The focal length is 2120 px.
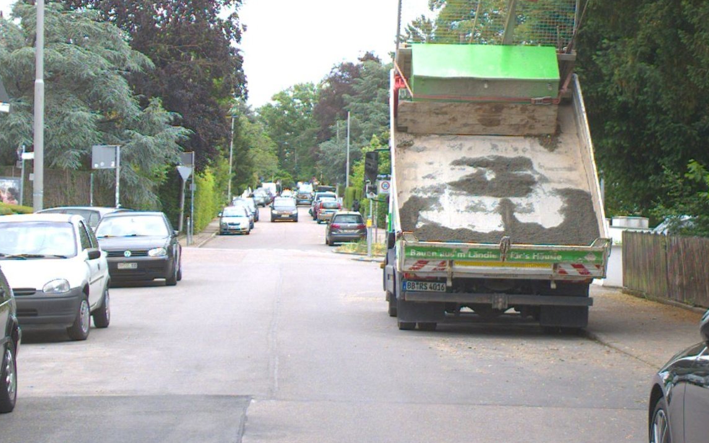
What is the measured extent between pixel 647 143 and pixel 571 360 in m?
12.4

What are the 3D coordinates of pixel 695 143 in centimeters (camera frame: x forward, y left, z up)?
(3248, -520, 118)

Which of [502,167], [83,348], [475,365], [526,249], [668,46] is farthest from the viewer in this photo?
[668,46]

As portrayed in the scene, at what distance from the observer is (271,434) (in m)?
14.2

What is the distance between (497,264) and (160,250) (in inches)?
618

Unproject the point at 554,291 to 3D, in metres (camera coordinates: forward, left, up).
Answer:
(25.02, -2.35, -0.81)

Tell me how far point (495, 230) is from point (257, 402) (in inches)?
371

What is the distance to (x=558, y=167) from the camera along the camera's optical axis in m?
26.7

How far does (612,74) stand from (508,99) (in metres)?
6.49

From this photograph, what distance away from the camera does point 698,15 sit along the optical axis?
27.9m

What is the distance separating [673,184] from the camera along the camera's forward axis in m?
32.7

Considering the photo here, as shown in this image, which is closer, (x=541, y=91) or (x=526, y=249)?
(x=526, y=249)

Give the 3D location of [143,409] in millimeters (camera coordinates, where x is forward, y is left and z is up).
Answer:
(15752, 1571, -1396)

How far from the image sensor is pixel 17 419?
15.3m

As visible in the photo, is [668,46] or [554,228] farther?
[668,46]

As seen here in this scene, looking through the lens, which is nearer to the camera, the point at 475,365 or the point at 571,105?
the point at 475,365

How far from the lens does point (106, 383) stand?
18.2 m

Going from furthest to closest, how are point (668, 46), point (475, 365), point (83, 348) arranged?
point (668, 46)
point (83, 348)
point (475, 365)

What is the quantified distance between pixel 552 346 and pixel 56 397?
8.16 metres

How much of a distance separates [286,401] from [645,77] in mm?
11730

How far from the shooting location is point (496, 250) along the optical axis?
2453 cm

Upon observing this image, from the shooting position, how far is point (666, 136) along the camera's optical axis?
109 feet

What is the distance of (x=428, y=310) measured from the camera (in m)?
25.6
